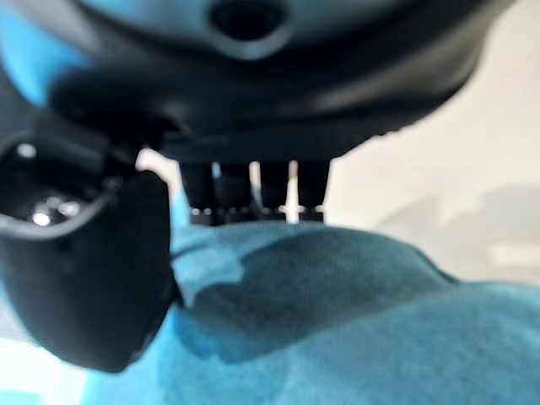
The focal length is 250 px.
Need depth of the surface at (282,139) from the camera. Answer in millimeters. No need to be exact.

74

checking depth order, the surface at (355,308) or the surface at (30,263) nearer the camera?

surface at (30,263)

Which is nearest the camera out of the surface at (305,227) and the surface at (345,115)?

surface at (345,115)

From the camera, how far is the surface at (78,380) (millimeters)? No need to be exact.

113

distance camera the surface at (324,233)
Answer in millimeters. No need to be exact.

107

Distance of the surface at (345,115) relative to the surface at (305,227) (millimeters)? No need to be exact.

55

